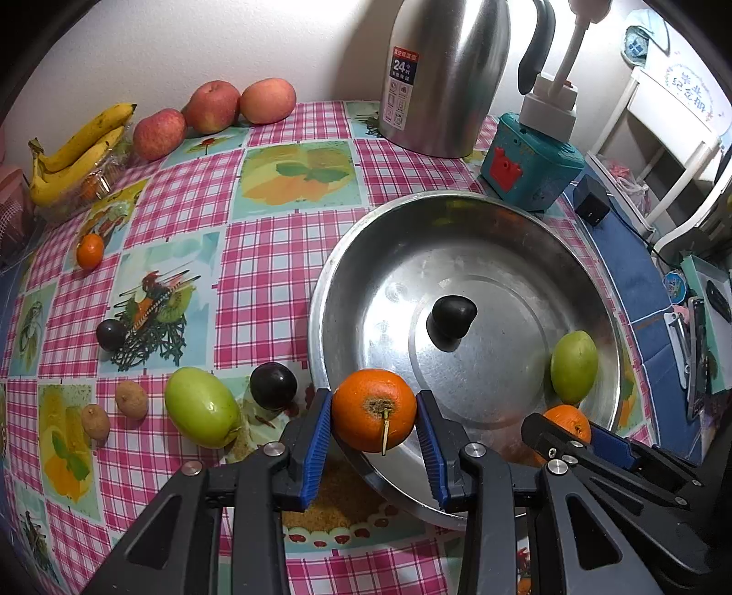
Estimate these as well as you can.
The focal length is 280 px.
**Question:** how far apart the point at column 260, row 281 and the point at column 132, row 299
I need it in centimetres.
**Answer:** Approx. 12.3cm.

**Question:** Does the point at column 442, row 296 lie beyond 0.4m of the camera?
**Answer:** No.

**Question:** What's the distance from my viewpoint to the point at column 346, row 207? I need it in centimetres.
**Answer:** Approx. 22.3cm.

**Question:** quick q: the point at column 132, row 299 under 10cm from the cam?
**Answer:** No.

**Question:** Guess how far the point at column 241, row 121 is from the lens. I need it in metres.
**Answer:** Approx. 0.285m.

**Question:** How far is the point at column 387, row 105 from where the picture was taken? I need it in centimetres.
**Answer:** Approx. 24.4cm.

